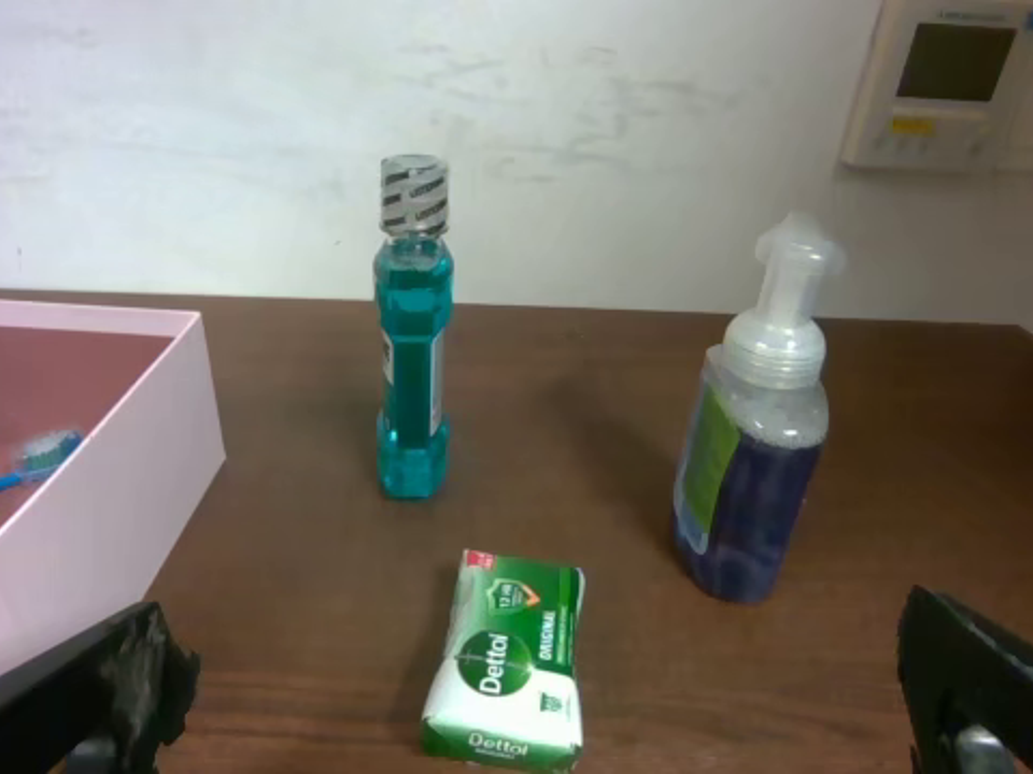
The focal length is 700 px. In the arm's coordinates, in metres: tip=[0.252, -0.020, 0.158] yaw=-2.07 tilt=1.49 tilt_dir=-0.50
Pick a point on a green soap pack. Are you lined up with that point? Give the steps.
Green soap pack: at (502, 710)
Spot straight below the gripper: below the picture
Gap right in the picture ≈ 0.007 m
Gap up in the picture ≈ 0.092 m
Picture right, in the arm's axes = (cos(yaw), sin(yaw)) = (cos(-2.07), sin(-2.07)) = (-0.479, -0.878)
Picture up, in the arm's axes = (-sin(yaw), cos(yaw)) = (0.878, -0.479)
Move = gap right * picture right + gap up * picture up = 0.007 * (-0.479, -0.878) + 0.092 * (0.878, -0.479) = (0.077, -0.050) m
Target = tip + move = (0.252, -0.020) + (0.077, -0.050) = (0.329, -0.070) m
Length of the move = sqrt(0.077^2 + (-0.050)^2) = 0.092 m
Lined up (within 0.02 m)? 0.092 >= 0.02, so no
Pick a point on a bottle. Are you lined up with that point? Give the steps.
Bottle: at (760, 422)
Spot straight below the gripper: below the picture
Gap right in the picture ≈ 0.110 m
Gap up in the picture ≈ 0.185 m
Picture right, in the arm's axes = (cos(yaw), sin(yaw)) = (cos(-2.07), sin(-2.07)) = (-0.479, -0.878)
Picture up, in the arm's axes = (-sin(yaw), cos(yaw)) = (0.878, -0.479)
Move = gap right * picture right + gap up * picture up = 0.110 * (-0.479, -0.878) + 0.185 * (0.878, -0.479) = (0.110, -0.185) m
Target = tip + move = (0.252, -0.020) + (0.110, -0.185) = (0.362, -0.205) m
Length of the move = sqrt(0.110^2 + (-0.185)^2) = 0.215 m
Lined up (within 0.02 m)? 0.215 >= 0.02, so no
